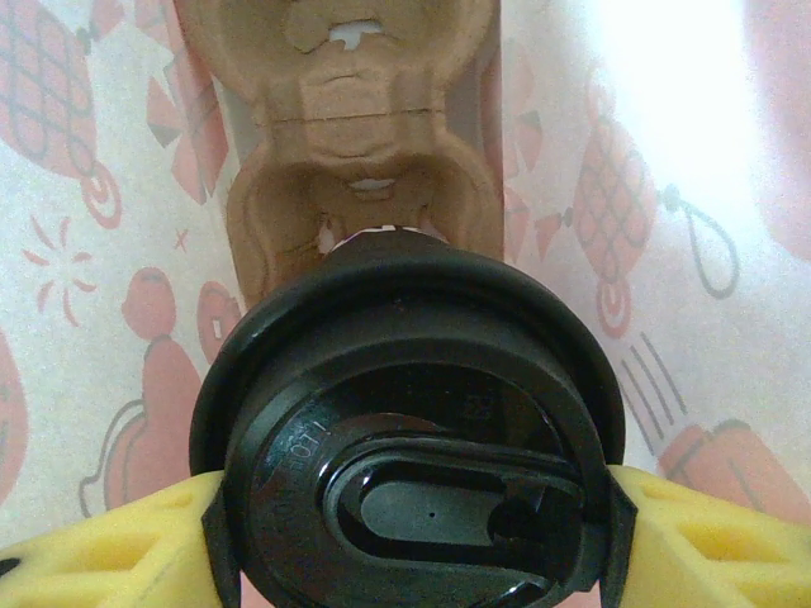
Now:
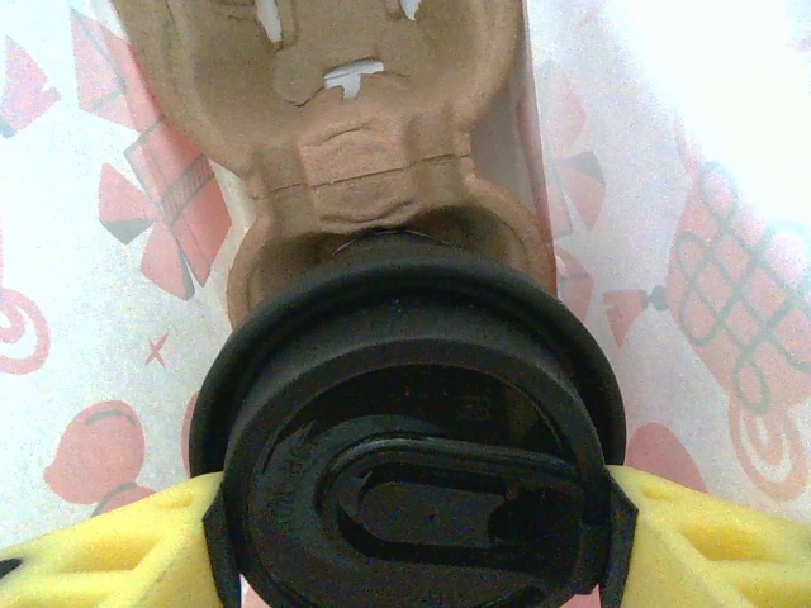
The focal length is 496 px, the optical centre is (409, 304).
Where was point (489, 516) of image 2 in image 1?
moved
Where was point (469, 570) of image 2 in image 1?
moved
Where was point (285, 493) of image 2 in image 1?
moved
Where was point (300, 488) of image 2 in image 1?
moved
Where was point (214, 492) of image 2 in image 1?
on the gripper
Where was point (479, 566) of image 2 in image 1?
moved
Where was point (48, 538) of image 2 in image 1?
on the gripper
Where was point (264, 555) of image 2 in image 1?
moved
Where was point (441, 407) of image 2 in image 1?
moved
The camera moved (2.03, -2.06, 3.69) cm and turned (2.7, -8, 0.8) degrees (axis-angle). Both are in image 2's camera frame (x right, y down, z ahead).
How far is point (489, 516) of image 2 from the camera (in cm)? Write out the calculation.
In image 1: it moved, so can't triangulate
Depth ≈ 8.5 cm
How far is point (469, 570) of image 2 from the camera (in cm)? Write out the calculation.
In image 1: it moved, so can't triangulate
Depth ≈ 8.6 cm
